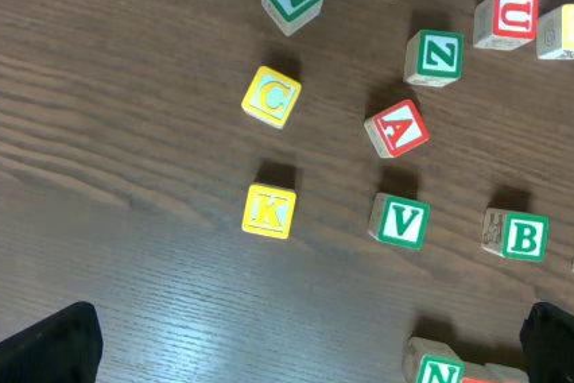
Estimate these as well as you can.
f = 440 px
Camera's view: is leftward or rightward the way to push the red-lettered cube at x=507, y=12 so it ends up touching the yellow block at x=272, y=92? leftward
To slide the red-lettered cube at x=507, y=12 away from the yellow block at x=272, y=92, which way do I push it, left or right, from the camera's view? right
